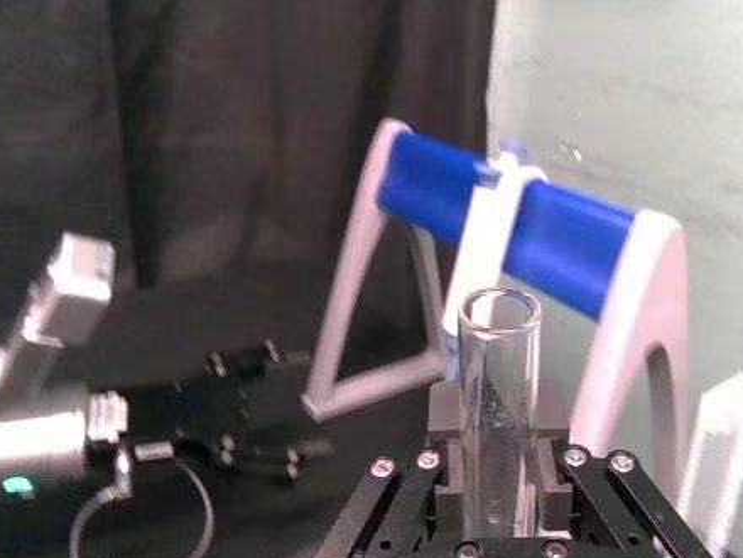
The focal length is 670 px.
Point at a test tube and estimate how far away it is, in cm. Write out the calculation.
Location: (497, 352)
Edges: (461, 412), (534, 412)
Span in pixels = 534 - 461 = 73 px
Physical span ≈ 1.5 cm
Distance = focal length × physical span / span in pixels = 670 × 1.5 / 73 = 13.8 cm
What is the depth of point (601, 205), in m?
0.415
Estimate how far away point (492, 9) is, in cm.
93.1
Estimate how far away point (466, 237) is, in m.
0.452
